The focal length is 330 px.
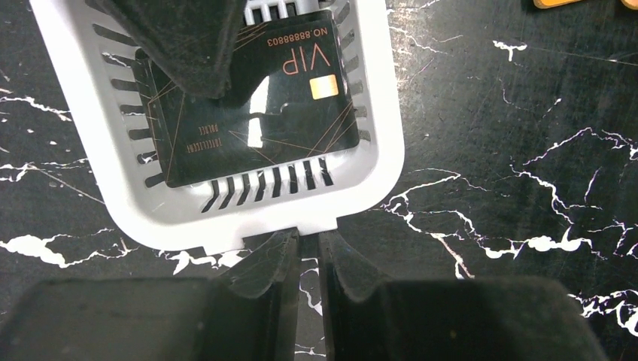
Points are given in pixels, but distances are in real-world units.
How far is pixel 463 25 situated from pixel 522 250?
11.8cm

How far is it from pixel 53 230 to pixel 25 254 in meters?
0.02

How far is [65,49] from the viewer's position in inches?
4.00

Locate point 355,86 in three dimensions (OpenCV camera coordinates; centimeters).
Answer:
(1.7, -3.8, 12.8)

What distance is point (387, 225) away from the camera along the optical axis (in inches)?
6.44

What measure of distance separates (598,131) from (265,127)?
164 millimetres

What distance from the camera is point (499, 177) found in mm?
162

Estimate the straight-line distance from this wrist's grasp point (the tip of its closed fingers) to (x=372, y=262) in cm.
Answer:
4.4

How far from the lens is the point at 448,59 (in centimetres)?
14.9

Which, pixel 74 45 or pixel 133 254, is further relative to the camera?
pixel 133 254

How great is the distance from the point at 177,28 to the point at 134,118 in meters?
0.05

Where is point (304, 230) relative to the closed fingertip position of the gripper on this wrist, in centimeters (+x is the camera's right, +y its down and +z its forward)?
(-0.1, 0.0, -2.9)

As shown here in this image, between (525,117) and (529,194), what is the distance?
3.9 cm

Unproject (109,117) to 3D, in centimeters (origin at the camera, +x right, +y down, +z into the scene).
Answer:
(-6.9, -2.2, 10.9)

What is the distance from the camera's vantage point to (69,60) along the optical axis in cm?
10.2

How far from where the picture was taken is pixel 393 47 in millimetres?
147

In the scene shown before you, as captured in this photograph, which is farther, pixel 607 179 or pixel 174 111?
pixel 607 179

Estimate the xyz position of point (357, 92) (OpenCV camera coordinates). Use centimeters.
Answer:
(1.7, -3.6, 12.7)

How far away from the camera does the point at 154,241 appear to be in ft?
0.38

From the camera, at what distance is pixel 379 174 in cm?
11.8

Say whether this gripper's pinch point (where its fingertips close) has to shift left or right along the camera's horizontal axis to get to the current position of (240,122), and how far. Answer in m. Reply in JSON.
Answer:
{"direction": "left", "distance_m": 0.028}

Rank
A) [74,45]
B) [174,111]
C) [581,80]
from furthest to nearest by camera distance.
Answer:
[581,80], [174,111], [74,45]

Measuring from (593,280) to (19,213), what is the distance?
29.7 cm

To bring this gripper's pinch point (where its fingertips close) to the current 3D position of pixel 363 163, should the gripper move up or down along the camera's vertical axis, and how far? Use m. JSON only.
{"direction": "up", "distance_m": 0.026}

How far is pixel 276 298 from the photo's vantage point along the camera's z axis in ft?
0.21

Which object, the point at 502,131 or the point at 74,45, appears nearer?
the point at 74,45

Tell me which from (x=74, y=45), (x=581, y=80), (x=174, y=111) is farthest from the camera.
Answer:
(x=581, y=80)
